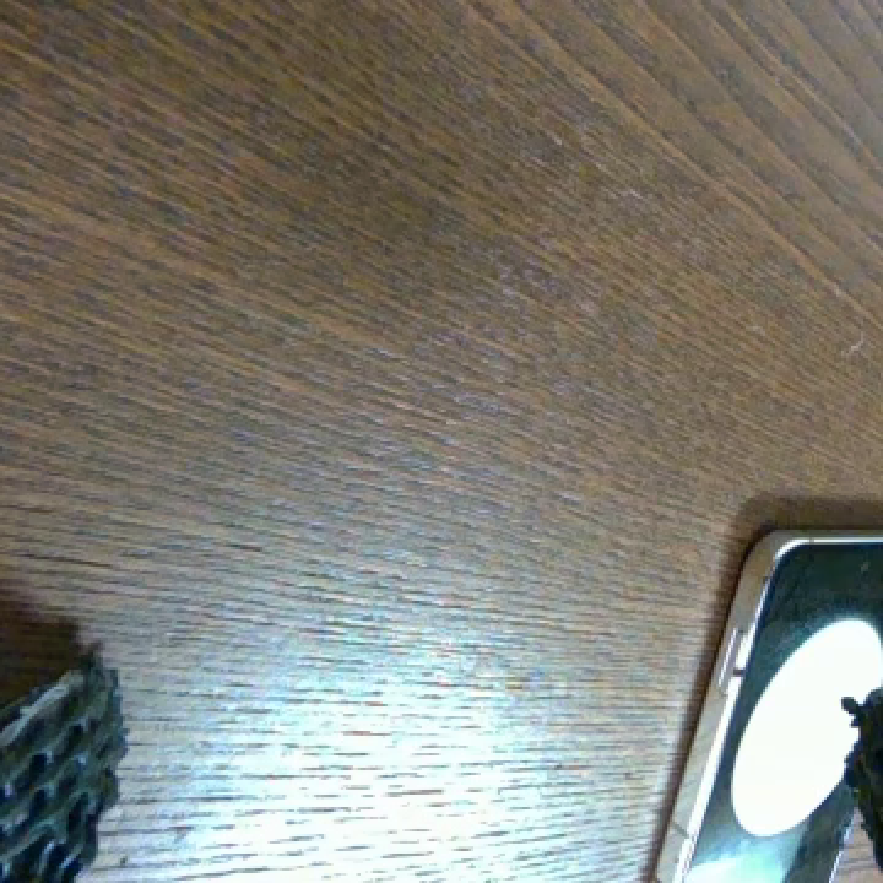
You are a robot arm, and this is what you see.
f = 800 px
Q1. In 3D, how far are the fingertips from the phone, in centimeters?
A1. 11.0 cm

